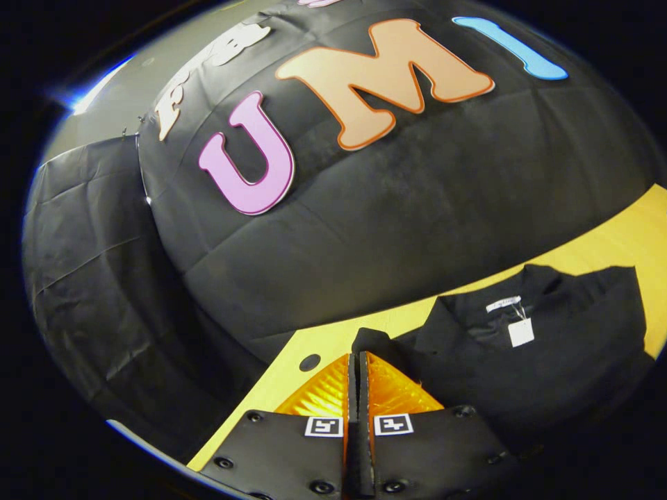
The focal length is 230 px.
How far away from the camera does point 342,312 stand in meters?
0.570

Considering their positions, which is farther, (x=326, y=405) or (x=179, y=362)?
(x=179, y=362)

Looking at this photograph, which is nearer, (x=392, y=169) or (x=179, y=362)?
(x=392, y=169)

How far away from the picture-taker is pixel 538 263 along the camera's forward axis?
0.954 ft

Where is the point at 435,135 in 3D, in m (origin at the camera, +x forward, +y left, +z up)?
(0.332, -0.173, 0.238)

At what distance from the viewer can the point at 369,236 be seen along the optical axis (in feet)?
1.509

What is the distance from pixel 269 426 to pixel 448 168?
439mm

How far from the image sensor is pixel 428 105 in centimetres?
30.9

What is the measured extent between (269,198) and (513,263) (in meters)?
0.550

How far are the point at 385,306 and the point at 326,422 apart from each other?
0.479 metres

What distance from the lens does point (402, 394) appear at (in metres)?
0.077

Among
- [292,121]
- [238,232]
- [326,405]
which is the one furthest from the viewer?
[238,232]

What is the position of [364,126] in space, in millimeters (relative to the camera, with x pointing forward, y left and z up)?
(367, -52, 264)

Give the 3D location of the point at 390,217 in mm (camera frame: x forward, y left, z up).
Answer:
(428, -109, 72)

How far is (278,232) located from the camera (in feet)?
1.780

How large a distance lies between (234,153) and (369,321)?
556 millimetres

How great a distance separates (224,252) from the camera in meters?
0.599

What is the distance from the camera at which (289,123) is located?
16.36 inches

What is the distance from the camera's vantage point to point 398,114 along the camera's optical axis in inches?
13.29

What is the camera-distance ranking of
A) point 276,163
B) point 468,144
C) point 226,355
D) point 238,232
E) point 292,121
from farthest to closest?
point 226,355, point 238,232, point 276,163, point 292,121, point 468,144

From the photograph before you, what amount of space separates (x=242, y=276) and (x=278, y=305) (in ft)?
0.470

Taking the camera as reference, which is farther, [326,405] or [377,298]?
[377,298]

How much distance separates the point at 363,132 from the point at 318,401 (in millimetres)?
442
